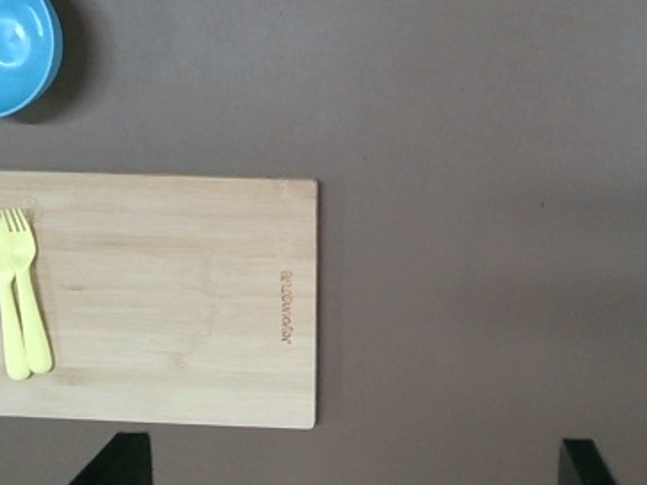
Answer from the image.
[request] How far apart are pixel (193, 100) and pixel (517, 366) in real space, point to point? Tell me briefly.
[reply] They're about 38.9 cm apart.
[request] How far apart are pixel (49, 252) and pixel (548, 476) in real space, point to point? Tell me briefly.
[reply] They're about 52.1 cm apart.
[request] How far apart are pixel (184, 403) and pixel (54, 321) in real space, point to point? Tell me briefly.
[reply] They're about 14.3 cm apart.
[request] Tell me how far into the scene pixel (193, 100) sits, measured from the camera. Tell me briefly.
[reply] I'd estimate 63.2 cm.
[request] In this image, which is closer: pixel (435, 15) or pixel (184, 403)? Tell me briefly.
[reply] Pixel (435, 15) is closest.
[request] Work out how far pixel (517, 366) is from the camera's viewpoint. Tell me briefly.
[reply] Somewhere near 64.7 cm.
